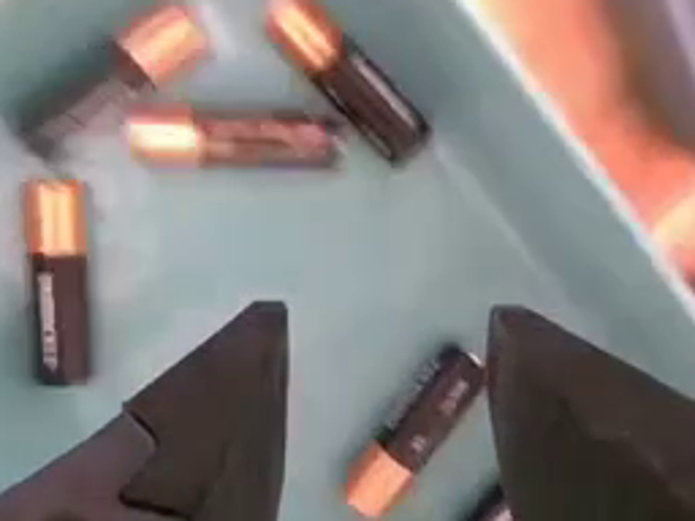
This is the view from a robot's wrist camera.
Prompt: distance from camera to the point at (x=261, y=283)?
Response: 22.4 cm.

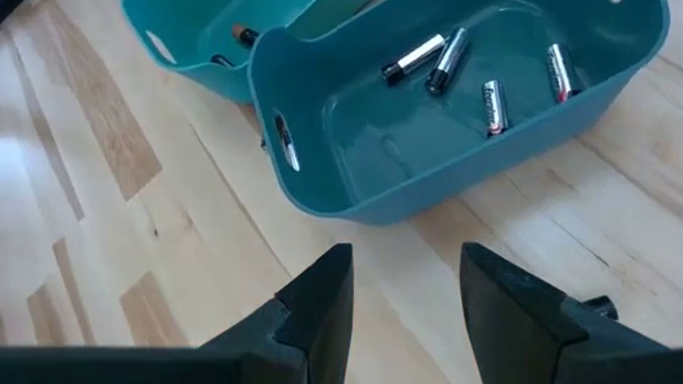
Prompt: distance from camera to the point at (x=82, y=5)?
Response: 52.5 cm.

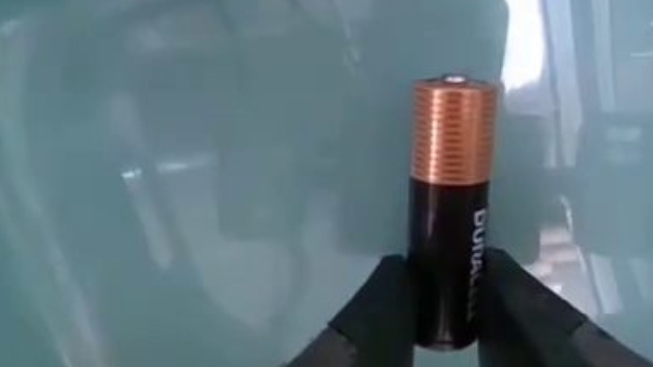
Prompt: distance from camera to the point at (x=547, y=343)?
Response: 6.8 cm.

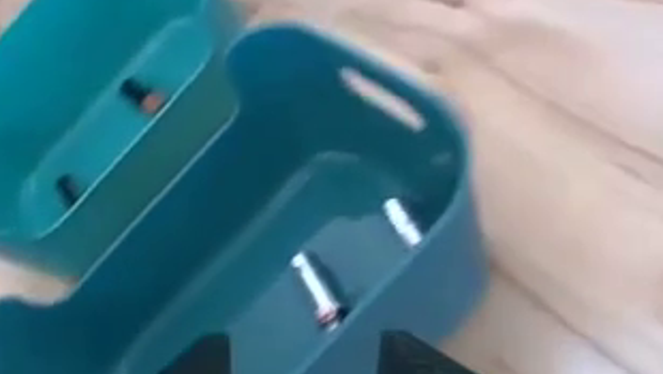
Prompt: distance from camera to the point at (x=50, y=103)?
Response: 45.0 cm.

